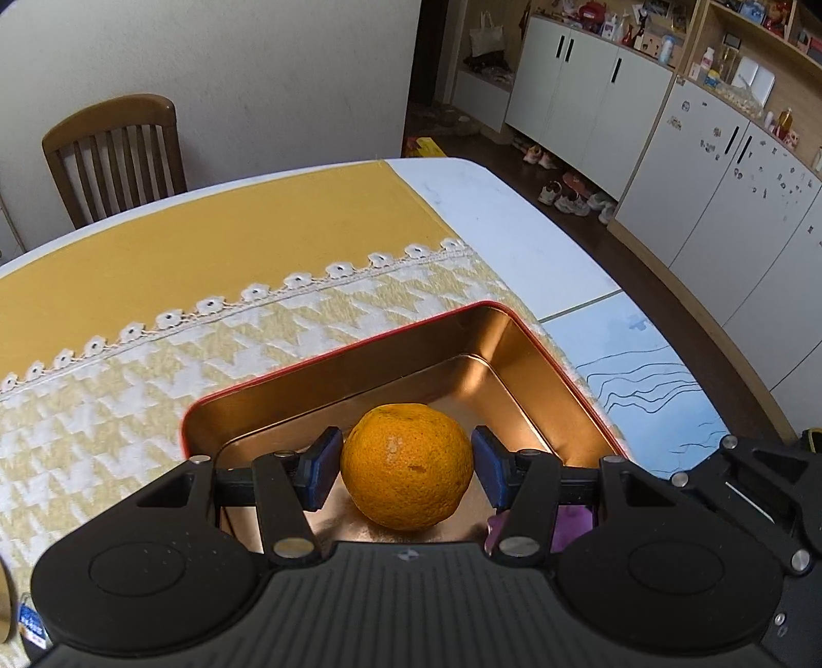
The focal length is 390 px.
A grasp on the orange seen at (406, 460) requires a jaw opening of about 1.8 inches.
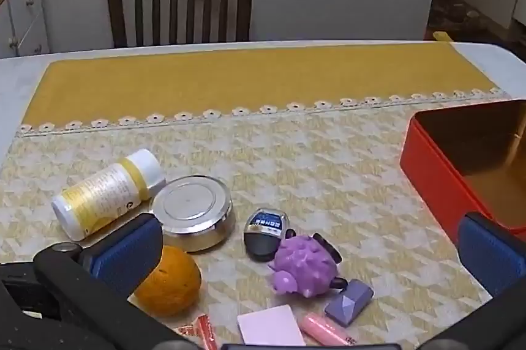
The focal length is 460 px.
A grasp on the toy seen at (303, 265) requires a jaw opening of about 1.9 inches.
